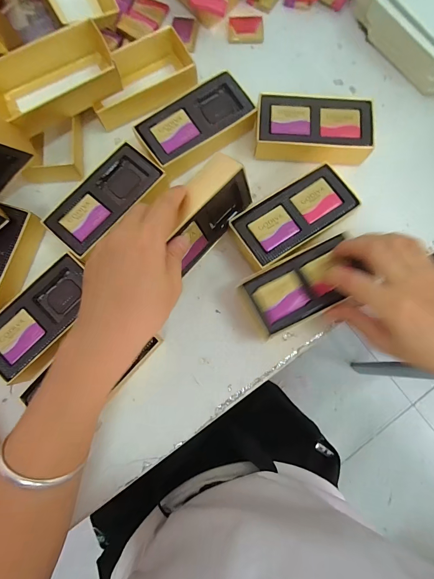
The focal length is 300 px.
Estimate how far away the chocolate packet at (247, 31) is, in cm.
34.7
